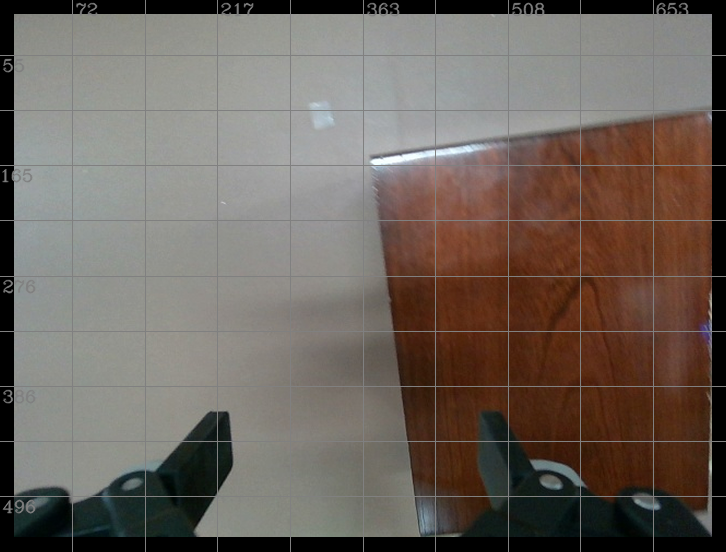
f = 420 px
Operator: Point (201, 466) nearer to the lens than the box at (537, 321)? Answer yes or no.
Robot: Yes.
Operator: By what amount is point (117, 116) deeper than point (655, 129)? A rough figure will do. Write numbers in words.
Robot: Eight inches.
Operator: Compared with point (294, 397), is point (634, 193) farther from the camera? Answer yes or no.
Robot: No.
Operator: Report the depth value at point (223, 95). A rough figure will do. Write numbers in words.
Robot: Twenty inches.
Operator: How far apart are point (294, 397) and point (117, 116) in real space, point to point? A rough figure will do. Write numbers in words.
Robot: Seventeen inches.
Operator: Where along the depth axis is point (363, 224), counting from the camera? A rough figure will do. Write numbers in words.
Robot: Twenty-one inches.
